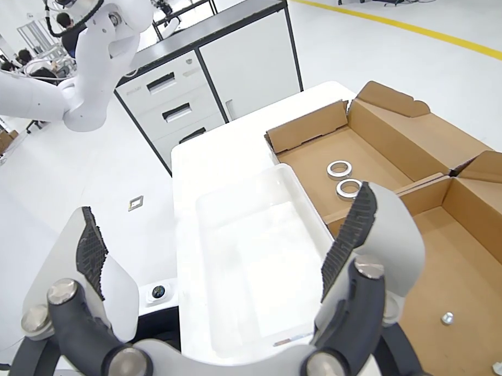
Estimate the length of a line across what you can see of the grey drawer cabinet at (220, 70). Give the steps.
Real span ~ 74.0 cm
Edges: (135, 123), (291, 27)
Span in the image = sqrt((291 - 135)**2 + (123 - 27)**2) = 183 px
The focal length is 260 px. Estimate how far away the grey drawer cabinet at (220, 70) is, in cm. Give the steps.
Depth = focal length * real span / span in the image = 260 * 74.0 / 183 = 105.1 cm
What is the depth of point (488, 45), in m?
1.771
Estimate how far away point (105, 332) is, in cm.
6.7
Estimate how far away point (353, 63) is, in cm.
226.8
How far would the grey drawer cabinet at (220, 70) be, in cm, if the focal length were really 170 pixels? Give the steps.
Depth = focal length * real span / span in the image = 170 * 74.0 / 183 = 68.7 cm
